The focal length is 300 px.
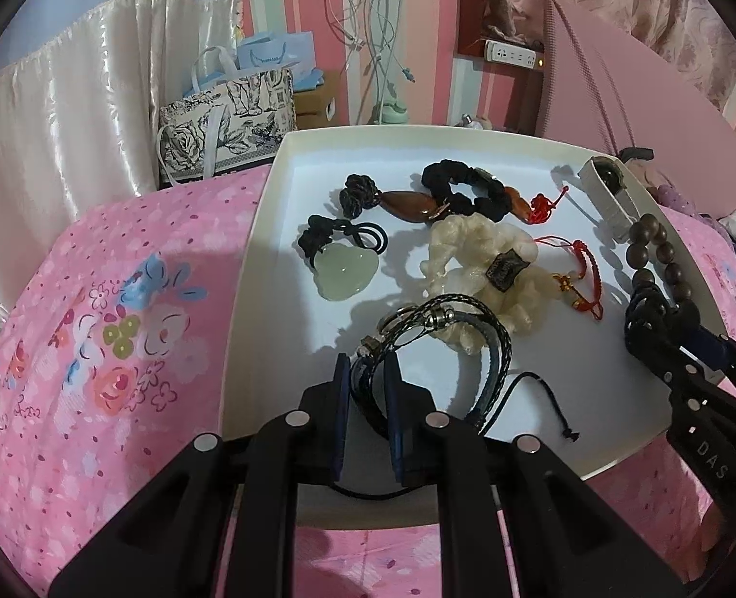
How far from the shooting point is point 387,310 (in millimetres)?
150

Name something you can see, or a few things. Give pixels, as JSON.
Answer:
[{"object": "braided bracelet", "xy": [504, 345]}]

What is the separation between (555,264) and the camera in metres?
0.165

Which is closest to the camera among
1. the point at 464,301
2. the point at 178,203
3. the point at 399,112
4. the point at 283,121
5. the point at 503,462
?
the point at 503,462

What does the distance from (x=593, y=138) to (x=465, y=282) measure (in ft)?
2.825

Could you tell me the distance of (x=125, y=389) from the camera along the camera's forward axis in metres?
0.118

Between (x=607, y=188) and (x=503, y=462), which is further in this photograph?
(x=607, y=188)

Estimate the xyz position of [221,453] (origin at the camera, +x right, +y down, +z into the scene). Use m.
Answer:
(-0.037, 0.040, 0.062)

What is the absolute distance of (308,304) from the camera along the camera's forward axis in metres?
0.153

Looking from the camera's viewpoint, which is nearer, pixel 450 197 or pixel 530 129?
pixel 450 197

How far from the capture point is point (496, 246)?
0.477 feet

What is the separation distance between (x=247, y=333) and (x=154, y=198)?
210mm

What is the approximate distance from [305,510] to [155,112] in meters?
0.519

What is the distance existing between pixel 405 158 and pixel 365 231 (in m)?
0.095

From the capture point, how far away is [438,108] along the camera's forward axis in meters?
0.715

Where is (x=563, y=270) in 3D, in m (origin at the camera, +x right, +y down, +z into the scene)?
(0.126, -0.018, 0.162)

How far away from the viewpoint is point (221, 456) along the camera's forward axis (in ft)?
0.204

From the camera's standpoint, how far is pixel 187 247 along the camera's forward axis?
0.163m
